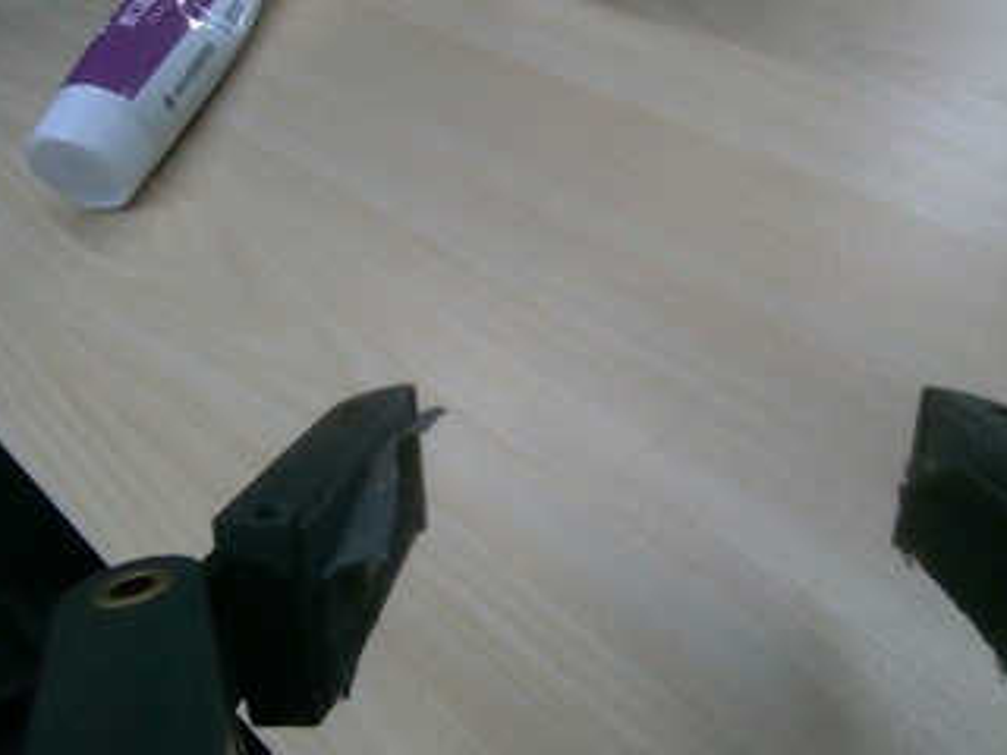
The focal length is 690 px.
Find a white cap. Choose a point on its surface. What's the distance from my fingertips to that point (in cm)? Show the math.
Where the fingertips would meet: at (654, 417), depth ≈ 11.2 cm
White cap: at (92, 152), depth ≈ 19.5 cm
Forward = object depth - fingertip depth = 19.5 - 11.2 = 8.3 cm
Right of the fingertips ≈ -15.5 cm
Down from the fingertips ≈ -7.1 cm
Distance = √(forward² + right² + down²) = √(8.3² + (-15.5)² + (-7.1)²) = 19.0 cm
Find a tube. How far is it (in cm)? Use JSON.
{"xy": [168, 42], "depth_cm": 22.5}
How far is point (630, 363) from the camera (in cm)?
16.8
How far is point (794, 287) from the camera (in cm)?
17.7
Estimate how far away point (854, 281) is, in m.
0.177
